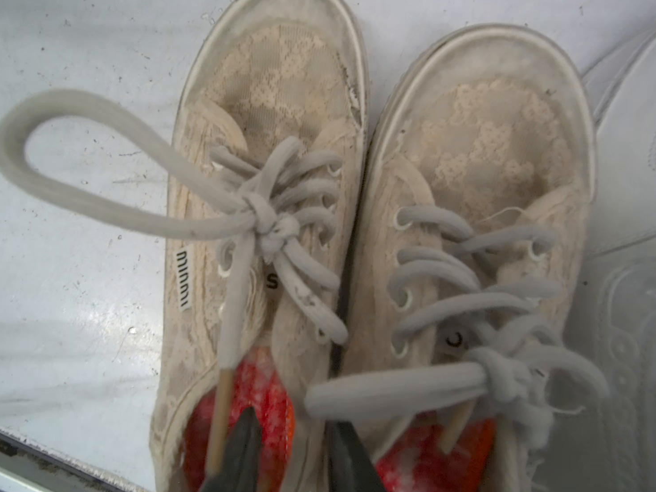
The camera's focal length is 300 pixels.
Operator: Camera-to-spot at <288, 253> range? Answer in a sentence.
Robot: I'd say 8.5cm.
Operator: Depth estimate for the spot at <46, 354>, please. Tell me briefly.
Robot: 15.1cm.
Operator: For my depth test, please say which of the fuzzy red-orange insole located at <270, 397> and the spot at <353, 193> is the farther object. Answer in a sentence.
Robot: I'd go with the spot at <353, 193>.
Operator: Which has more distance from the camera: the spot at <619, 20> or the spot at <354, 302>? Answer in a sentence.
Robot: The spot at <619, 20> lies farther out.
